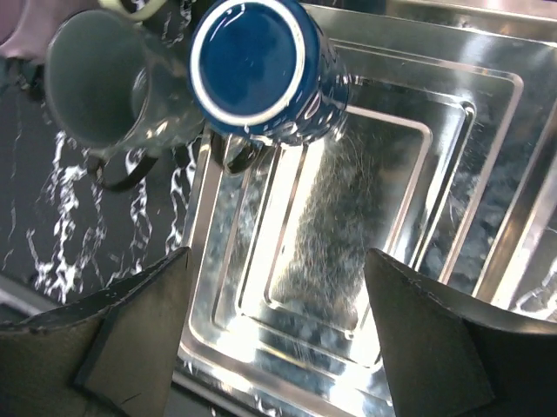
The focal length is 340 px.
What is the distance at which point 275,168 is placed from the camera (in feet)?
0.926

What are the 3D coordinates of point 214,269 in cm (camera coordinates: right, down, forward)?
(-6.2, 5.3, 31.3)

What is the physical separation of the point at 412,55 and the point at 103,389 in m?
0.258

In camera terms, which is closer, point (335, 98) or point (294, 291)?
point (335, 98)

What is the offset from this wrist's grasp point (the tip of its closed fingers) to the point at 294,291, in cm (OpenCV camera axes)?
(1.3, 4.8, 14.2)

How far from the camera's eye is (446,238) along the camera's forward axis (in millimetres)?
248

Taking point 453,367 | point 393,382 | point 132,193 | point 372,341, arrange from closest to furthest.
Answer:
point 453,367
point 393,382
point 372,341
point 132,193

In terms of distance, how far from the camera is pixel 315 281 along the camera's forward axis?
28.5cm

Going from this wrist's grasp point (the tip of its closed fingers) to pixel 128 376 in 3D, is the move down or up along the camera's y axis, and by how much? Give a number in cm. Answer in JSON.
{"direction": "down", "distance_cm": 2.3}

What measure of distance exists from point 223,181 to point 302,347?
0.526 ft

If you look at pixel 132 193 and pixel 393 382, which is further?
pixel 132 193

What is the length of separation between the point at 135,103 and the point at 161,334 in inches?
10.23

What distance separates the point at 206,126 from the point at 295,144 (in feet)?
0.285

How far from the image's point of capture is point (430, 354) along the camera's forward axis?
0.272 ft

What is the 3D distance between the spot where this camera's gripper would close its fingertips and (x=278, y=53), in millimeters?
112

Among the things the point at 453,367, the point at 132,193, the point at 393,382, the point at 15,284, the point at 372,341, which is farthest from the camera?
the point at 15,284

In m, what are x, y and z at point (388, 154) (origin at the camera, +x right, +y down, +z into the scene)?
(0.079, -0.043, 0.253)

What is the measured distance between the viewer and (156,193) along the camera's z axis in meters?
0.324

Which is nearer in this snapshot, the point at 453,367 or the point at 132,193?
the point at 453,367

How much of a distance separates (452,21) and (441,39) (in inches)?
0.48

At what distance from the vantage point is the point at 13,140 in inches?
14.69

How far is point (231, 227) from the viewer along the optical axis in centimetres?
30.2

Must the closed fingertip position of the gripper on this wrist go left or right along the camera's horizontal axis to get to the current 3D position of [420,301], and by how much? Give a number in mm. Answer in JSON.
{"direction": "right", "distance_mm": 38}

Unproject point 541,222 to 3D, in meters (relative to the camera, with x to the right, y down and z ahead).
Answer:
(0.176, 0.007, 0.228)

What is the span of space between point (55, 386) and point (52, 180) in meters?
0.372

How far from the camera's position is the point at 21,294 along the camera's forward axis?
1.324 ft

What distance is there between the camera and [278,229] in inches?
11.37
